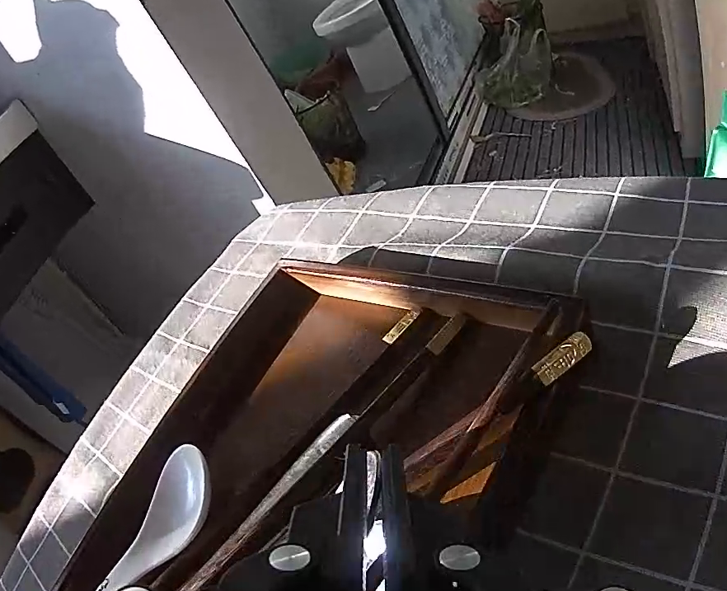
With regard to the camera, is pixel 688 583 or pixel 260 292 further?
pixel 260 292

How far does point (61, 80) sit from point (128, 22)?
0.669 ft

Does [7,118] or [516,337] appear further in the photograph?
[7,118]

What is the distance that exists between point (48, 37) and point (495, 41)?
56.29 inches

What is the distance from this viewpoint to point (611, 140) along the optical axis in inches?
47.27

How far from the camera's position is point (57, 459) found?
105.8cm

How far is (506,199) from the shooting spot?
0.295 metres

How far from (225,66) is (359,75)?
5.164ft

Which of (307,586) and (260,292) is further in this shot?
(260,292)

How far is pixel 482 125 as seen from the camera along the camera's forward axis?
149.1 cm

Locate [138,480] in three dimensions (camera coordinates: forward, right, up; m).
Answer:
(0.229, -0.117, -0.094)

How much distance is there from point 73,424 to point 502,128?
4.808 feet

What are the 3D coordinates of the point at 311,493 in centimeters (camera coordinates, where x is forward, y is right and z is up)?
(19.6, -2.1, -8.1)

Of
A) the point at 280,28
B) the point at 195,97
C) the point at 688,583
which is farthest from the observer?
the point at 280,28

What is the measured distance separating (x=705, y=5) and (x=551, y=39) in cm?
125.8

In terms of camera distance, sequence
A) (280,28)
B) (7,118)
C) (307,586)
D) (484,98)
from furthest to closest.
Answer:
(280,28) → (484,98) → (7,118) → (307,586)

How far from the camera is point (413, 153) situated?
59.87 inches

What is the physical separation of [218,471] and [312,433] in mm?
58

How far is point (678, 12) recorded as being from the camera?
0.768 meters

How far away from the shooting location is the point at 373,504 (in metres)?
0.100

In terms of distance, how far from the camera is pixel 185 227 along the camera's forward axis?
2.680ft

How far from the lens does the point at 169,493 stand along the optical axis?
0.212 m

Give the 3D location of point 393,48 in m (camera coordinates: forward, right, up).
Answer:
(1.891, 0.118, 1.012)
